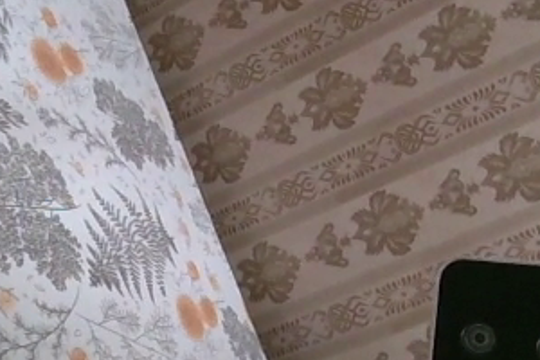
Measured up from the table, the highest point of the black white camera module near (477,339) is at 0.236 m.
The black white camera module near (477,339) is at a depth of 0.181 m.
